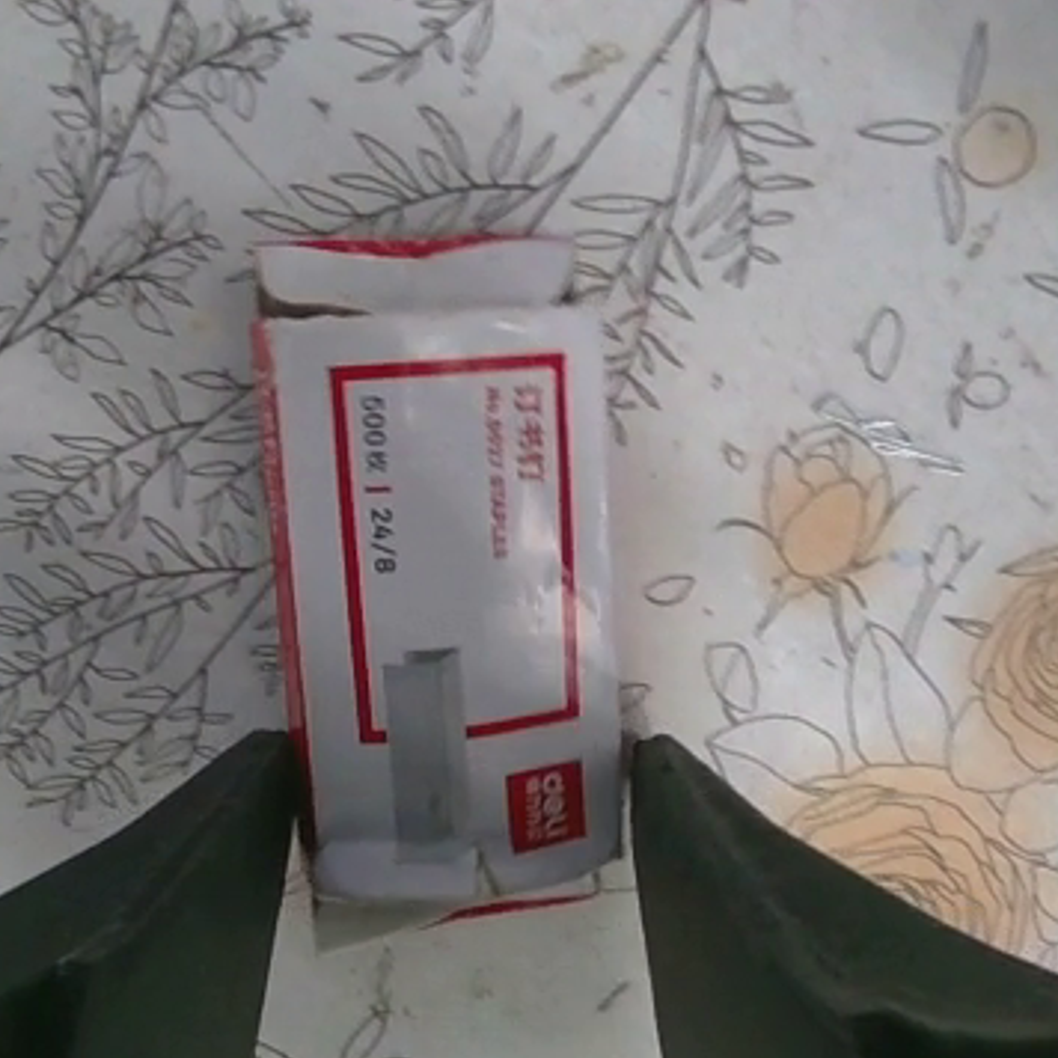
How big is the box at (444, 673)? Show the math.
True span ≈ 7.5 cm
Edge pixels: (423, 246), (456, 908)
Span in the image = √((456 − 423)² + (908 − 246)²) = 663 px
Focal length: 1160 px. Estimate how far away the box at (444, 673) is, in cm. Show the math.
Depth = focal length × true span / span in the image = 1160 × 7.5 / 663 = 13.1 cm
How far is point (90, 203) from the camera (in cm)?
13.9
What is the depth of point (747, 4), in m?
0.133
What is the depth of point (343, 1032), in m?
0.162
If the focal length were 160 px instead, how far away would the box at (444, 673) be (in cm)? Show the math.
Depth = focal length × true span / span in the image = 160 × 7.5 / 663 = 1.8 cm
